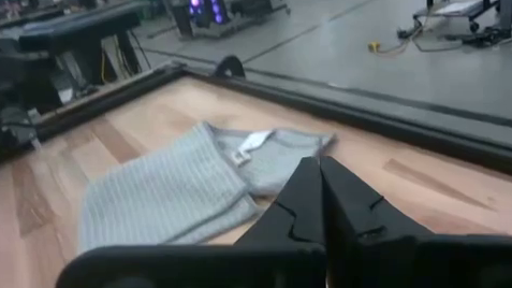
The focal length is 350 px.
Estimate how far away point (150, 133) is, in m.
0.557
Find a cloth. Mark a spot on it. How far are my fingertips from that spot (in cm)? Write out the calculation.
Where the fingertips would meet: pixel (311, 170), depth ≈ 10.9 cm
Cloth: pixel (171, 199), depth ≈ 37.3 cm
Ahead = object depth − fingertip depth = 37.3 − 10.9 = 26.4 cm
Right of the fingertips ≈ -12.5 cm
Down from the fingertips ≈ 7.6 cm
Straight-line distance = √(ahead² + right² + down²) = √(26.4² + (-12.5)² + 7.6²) = 30.2 cm
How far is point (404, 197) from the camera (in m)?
0.310
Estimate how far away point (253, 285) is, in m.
0.036
